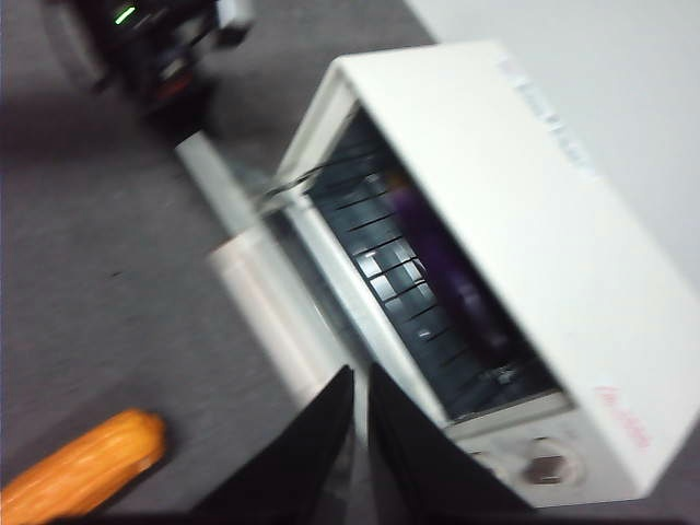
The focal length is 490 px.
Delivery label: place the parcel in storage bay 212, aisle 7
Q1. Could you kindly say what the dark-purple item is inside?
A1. The white toaster oven

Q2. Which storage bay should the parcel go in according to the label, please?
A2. Bay 212

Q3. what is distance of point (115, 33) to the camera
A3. 33.9 centimeters

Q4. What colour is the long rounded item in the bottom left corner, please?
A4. Orange

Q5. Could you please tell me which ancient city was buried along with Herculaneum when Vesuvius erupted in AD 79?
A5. Pompeii

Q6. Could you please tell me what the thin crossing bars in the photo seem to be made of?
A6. Metal

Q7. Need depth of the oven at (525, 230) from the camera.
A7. 36.7 centimeters

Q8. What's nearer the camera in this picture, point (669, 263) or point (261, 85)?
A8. Point (669, 263)

